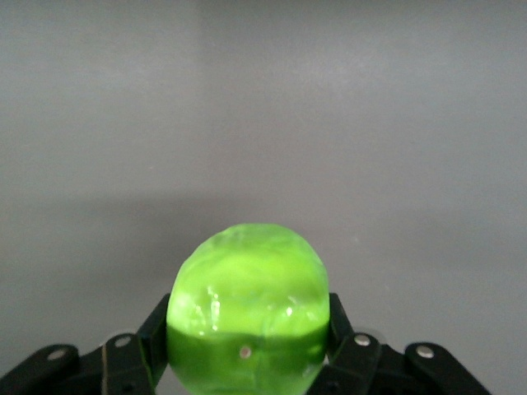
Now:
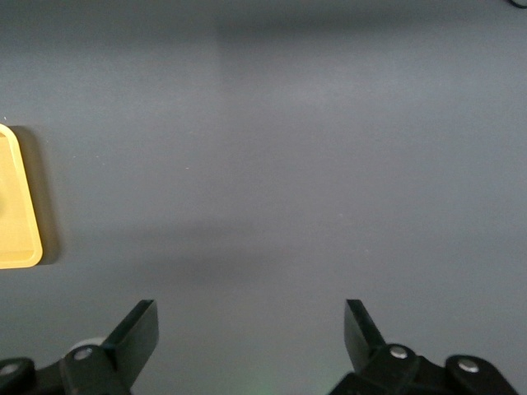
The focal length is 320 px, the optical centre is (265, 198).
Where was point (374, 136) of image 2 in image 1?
[409, 135]
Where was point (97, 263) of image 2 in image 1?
[31, 285]
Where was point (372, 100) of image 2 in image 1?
[411, 85]
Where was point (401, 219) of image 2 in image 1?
[435, 247]
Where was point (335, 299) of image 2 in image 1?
hidden
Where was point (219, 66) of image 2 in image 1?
[199, 25]
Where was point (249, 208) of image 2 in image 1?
[235, 224]
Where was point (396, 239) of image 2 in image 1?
[426, 273]
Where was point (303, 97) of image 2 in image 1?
[315, 76]
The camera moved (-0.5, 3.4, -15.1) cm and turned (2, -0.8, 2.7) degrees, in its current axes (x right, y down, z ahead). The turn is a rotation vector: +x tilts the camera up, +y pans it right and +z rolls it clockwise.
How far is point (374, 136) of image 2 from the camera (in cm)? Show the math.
Same point in image 1: (409, 135)
Lens distortion: small
With the camera's turn undone = (409, 135) rotated by (-2, 0.8, -2.7) degrees = (411, 139)
Disparity in x = 411 − 374 = 37 px
Pixels from centre = 411 − 265 = 146 px
Depth = (focal length × move right − pixels from centre × move ahead) / disparity = (320 × (-0.5) − 146 × (-15.1)) / 37 = (-160 − (-2204.6)) / 37 = 2044.6 / 37 = 55.3 cm
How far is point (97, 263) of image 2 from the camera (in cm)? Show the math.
Same point in image 1: (31, 285)
Lens distortion: small
With the camera's turn undone = (31, 285) rotated by (-2, 0.8, -2.7) degrees = (40, 307)
Disparity in x = 40 − 97 = -57 px
Pixels from centre = 40 − 265 = -225 px
Depth = (focal length × move right − pixels from centre × move ahead) / disparity = (320 × (-0.5) − (-225) × (-15.1)) / (-57) = (-160 − 3397.5) / (-57) = -3557.5 / (-57) = 62.4 cm
